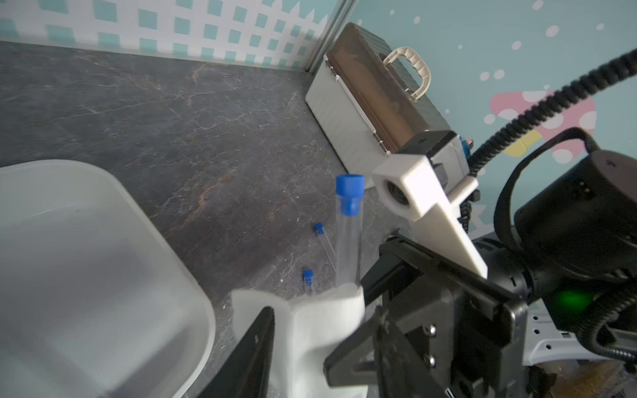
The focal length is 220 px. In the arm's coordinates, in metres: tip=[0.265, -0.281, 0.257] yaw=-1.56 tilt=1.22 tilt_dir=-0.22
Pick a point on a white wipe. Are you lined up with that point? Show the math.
White wipe: pixel (315, 321)
Spot straight below the gripper: (288, 331)
Error right in the image ≈ 0.014 m
Error up in the image ≈ 0.006 m
Image right, in the arm's axes = (cos(yaw), sin(yaw)) = (cos(-1.56), sin(-1.56)) = (0.011, -1.000)
Image up, in the arm's axes = (-sin(yaw), cos(yaw)) = (1.000, 0.011)
Move = error right × image right + error up × image up = 0.014 × (0.011, -1.000) + 0.006 × (1.000, 0.011) = (0.006, -0.014) m
Goal = tip + move = (0.265, -0.281) + (0.006, -0.014) = (0.271, -0.295) m
Length of the move = √(0.006² + (-0.014)²) = 0.015 m
Lined up (within 0.02 m)? 0.015 < 0.02, so yes
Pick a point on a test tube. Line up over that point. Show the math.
Test tube: pixel (350, 183)
Spot straight below the gripper: (288, 331)
Error right in the image ≈ 0.002 m
Error up in the image ≈ 0.056 m
Image right, in the arm's axes = (cos(yaw), sin(yaw)) = (cos(-1.56), sin(-1.56)) = (0.011, -1.000)
Image up, in the arm's axes = (-sin(yaw), cos(yaw)) = (1.000, 0.011)
Move = error right × image right + error up × image up = 0.002 × (0.011, -1.000) + 0.056 × (1.000, 0.011) = (0.056, -0.001) m
Goal = tip + move = (0.265, -0.281) + (0.056, -0.001) = (0.321, -0.282) m
Length of the move = √(0.056² + (-0.001)²) = 0.056 m
Lined up before the move (within 0.02 m)? 0.056 ≥ 0.02, so no
